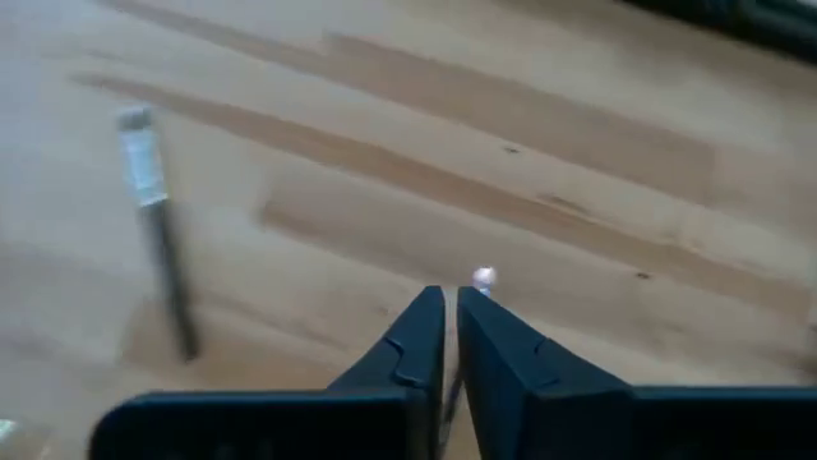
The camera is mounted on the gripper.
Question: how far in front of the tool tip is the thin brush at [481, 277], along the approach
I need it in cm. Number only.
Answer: 10.6

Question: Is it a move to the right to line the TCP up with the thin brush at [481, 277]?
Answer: yes

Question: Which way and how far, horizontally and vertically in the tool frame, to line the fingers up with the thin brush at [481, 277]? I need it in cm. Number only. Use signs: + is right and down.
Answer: [2.4, 4.7]

